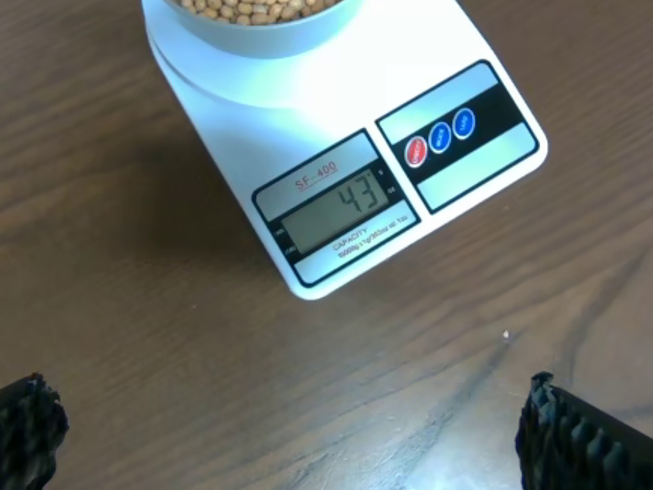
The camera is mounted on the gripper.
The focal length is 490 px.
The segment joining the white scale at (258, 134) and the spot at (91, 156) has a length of 10.0 cm.
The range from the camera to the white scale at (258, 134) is 24.4 cm.
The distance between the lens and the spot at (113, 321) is 25.1 cm.
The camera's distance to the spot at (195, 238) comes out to 25.9 cm.
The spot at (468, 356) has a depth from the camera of 25.2 cm.
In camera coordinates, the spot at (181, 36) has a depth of 23.3 cm.
